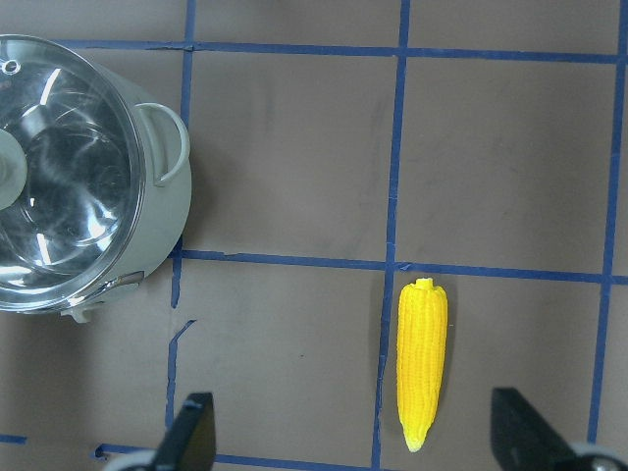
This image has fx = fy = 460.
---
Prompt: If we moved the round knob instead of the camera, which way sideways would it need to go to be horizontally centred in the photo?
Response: right

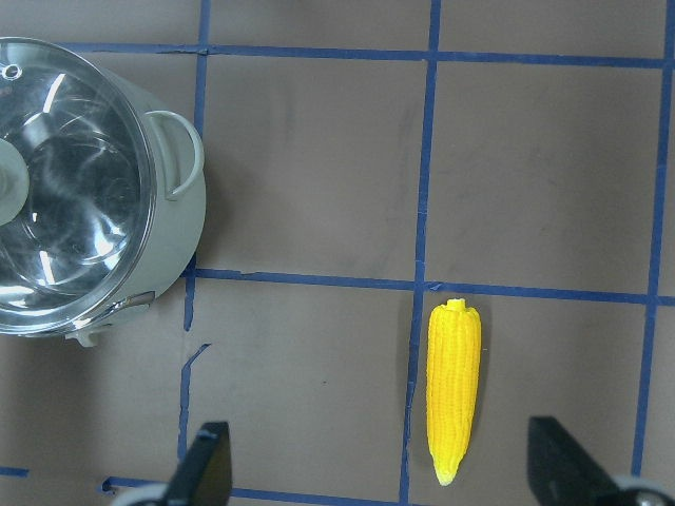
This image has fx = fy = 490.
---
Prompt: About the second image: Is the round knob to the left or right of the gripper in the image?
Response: left

